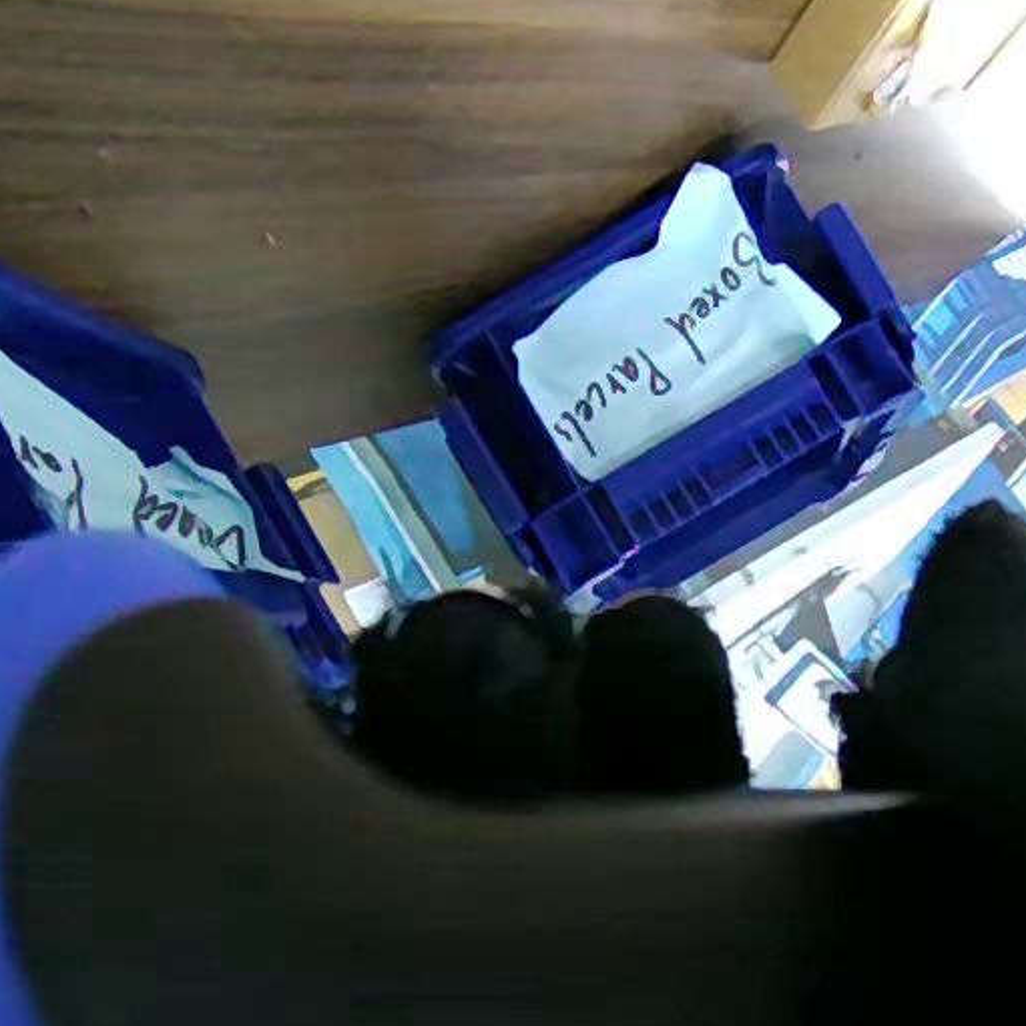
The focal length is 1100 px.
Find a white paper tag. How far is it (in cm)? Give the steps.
Pixel: (691, 318)
Opposite edges: (546, 424), (761, 252)
Span in pixels = √((761 − 546)² + (424 − 252)²) = 275 px
True span ≈ 12.3 cm
Distance = focal length × true span ÷ span in pixels = 1100 × 12.3 ÷ 275 = 49.2 cm
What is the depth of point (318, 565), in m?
0.394
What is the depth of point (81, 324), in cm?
32.7
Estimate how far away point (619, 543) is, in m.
0.503
